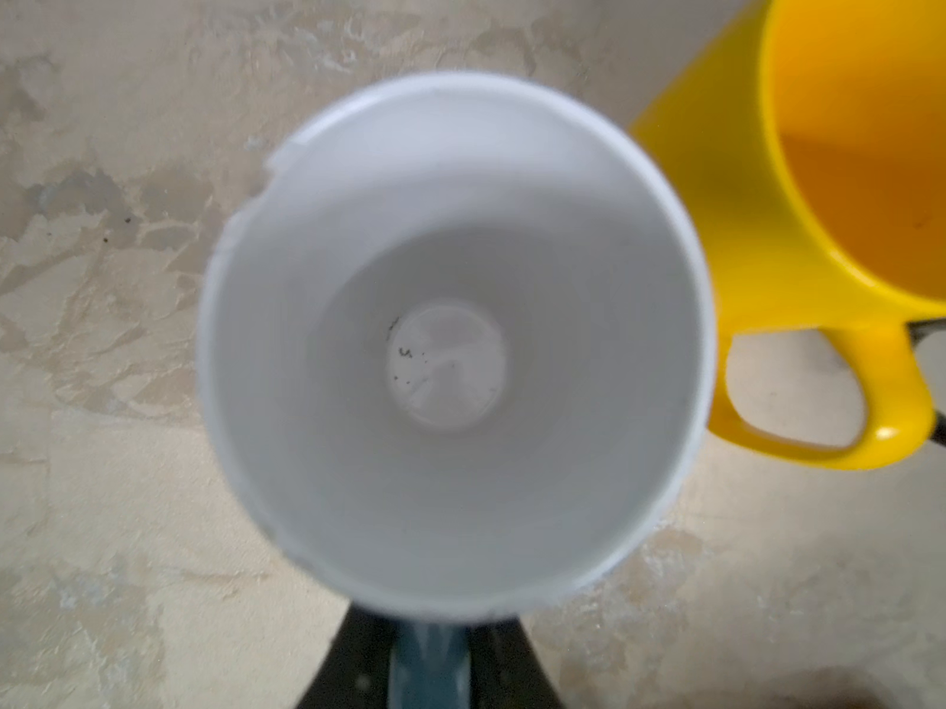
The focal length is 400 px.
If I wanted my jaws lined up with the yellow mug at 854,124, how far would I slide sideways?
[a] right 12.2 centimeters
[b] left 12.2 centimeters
a
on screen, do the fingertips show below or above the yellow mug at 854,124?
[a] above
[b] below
b
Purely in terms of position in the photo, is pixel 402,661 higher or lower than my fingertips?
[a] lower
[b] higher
a
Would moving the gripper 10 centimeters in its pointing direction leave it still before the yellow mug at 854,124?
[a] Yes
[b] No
b
